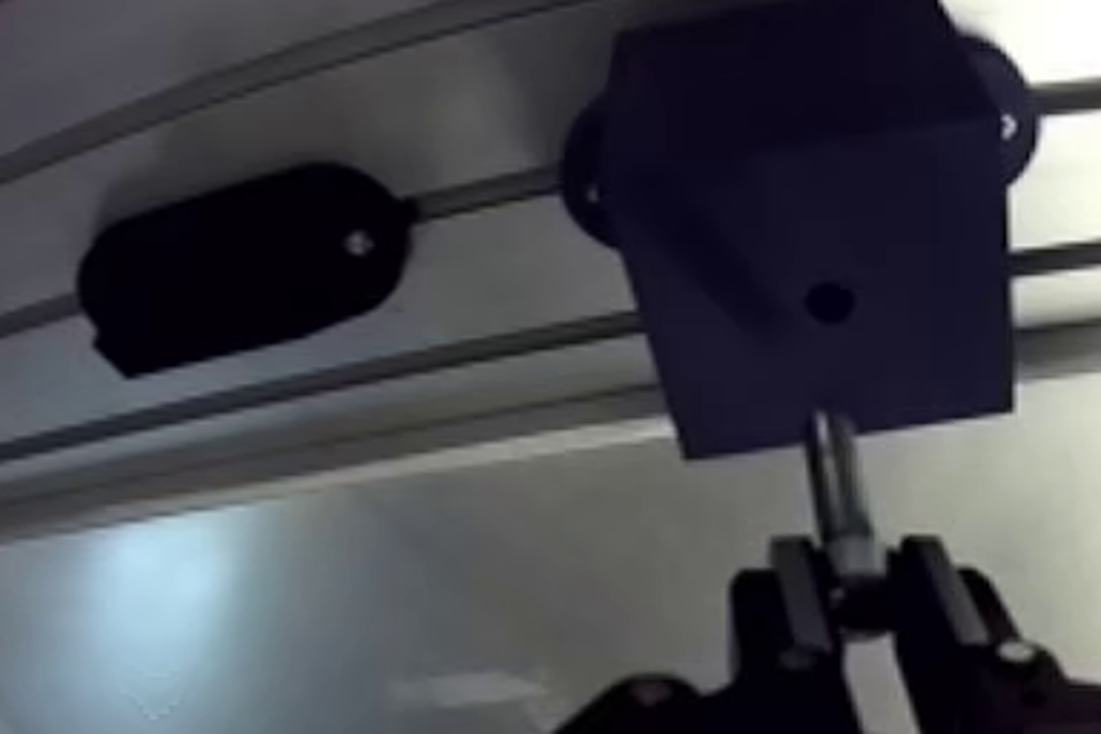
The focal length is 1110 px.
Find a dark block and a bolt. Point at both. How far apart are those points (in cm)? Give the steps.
Dark block: at (815, 239), depth ≈ 20.4 cm
Bolt: at (838, 483), depth ≈ 19.0 cm
Offset across the image ≈ 4.6 cm
Depth offset = 20.4 - 19.0 = 1.4 cm
Total distance = √(offset across the image² + depth offset²) = √(4.6² + 1.4²) = 4.8 cm
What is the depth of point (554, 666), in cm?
41.2
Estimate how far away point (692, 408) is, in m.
0.23
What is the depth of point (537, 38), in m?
0.24
